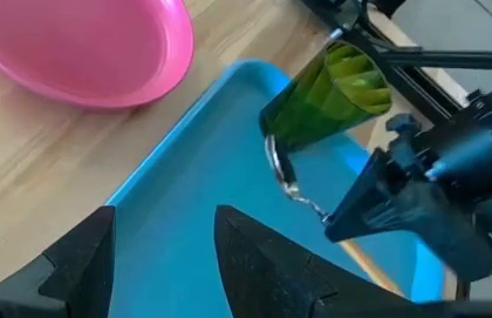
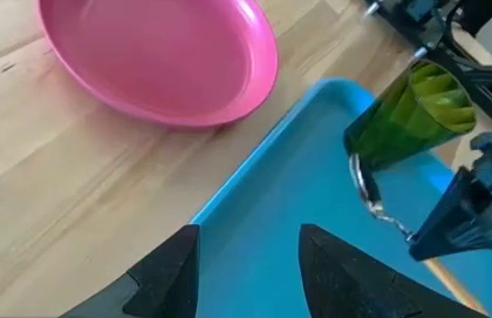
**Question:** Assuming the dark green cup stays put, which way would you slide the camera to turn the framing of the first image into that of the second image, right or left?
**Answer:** left

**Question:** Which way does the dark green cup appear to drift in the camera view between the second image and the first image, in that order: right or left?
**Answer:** left

